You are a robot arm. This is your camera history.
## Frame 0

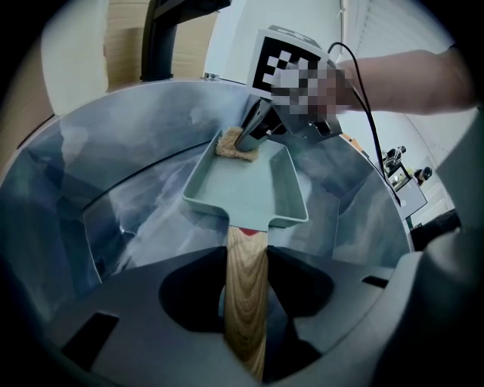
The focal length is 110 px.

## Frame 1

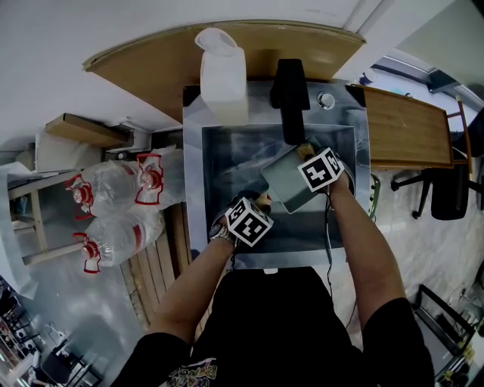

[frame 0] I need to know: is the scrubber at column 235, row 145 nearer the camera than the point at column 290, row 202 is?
Nope.

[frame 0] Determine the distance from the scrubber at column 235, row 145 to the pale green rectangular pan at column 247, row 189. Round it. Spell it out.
Nine centimetres.

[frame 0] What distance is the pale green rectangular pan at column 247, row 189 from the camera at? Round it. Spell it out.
Nineteen centimetres.

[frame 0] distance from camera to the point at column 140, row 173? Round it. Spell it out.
Sixteen centimetres.

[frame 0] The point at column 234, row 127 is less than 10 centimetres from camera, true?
Nope.

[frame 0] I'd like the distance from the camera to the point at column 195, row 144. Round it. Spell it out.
Twenty-three centimetres.

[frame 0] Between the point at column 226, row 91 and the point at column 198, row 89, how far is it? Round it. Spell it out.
Seven centimetres.

